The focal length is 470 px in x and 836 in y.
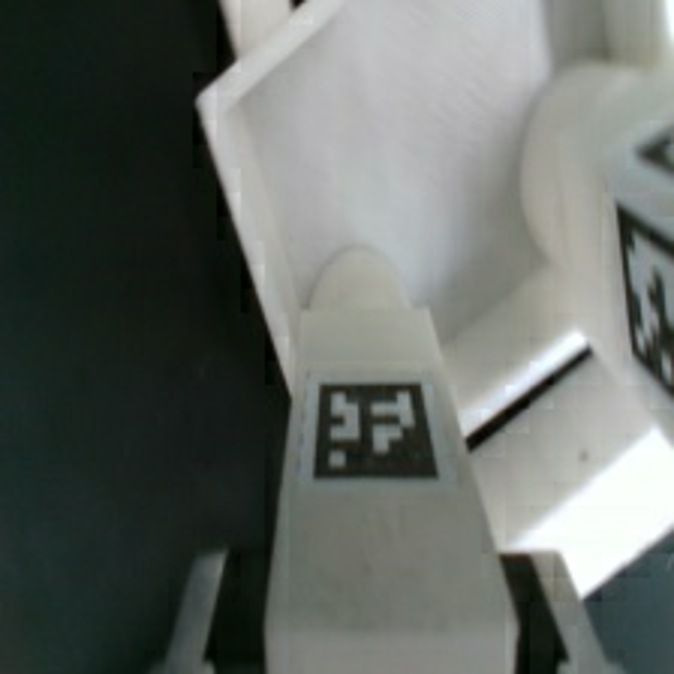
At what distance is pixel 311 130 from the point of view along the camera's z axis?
0.13m

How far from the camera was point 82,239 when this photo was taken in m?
0.14

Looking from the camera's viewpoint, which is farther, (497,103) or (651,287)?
(497,103)

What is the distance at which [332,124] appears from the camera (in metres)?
0.13

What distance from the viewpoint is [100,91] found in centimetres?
12.9

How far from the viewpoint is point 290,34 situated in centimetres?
10.4

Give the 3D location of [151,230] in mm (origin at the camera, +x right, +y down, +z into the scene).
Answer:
(-55, -16, 137)

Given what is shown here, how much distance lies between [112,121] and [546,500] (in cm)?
13.5

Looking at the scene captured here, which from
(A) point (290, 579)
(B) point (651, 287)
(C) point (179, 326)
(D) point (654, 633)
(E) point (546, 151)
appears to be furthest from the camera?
(D) point (654, 633)

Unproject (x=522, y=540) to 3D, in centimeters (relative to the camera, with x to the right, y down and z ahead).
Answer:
(5.1, 3.3, 13.4)

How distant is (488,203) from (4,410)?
0.494 ft

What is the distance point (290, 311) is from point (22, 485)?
96 mm

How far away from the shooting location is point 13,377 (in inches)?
5.66

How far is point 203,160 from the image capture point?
0.13m

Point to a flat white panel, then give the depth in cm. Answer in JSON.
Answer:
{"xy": [377, 151], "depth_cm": 13.5}

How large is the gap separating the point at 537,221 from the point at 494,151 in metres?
0.02

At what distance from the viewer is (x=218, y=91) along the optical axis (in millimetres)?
105

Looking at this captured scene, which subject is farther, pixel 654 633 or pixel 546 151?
pixel 654 633
